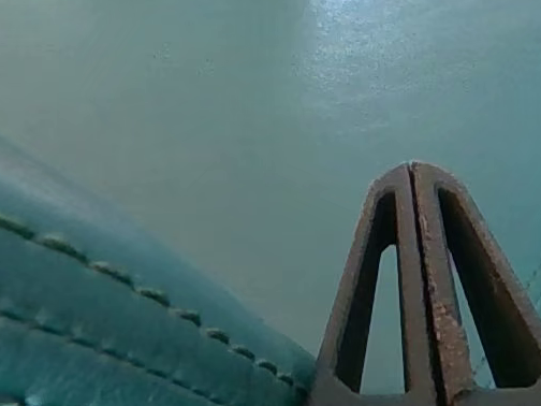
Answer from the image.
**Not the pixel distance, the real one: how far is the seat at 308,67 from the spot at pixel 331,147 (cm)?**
approx. 5.3 centimetres

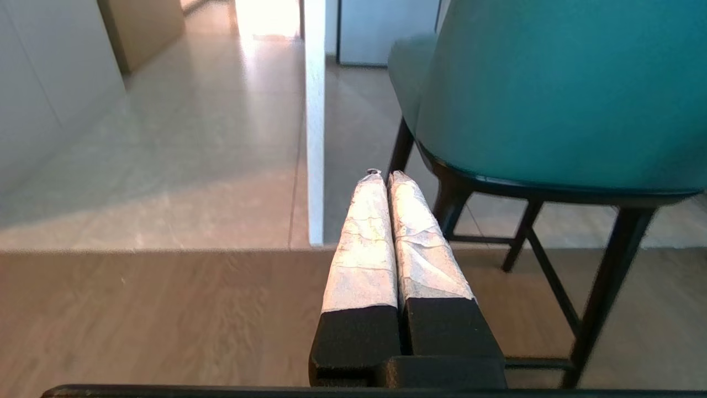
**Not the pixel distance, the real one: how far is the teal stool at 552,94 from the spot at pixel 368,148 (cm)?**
approx. 123.5 centimetres

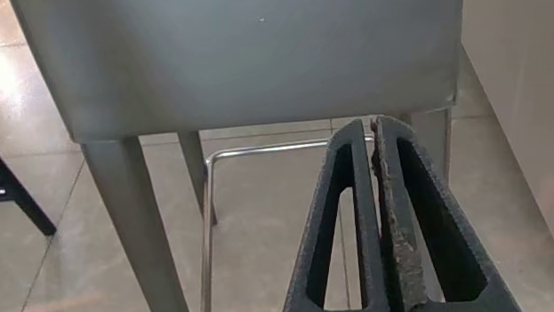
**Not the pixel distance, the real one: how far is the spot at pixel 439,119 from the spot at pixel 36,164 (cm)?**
approx. 115.4 centimetres

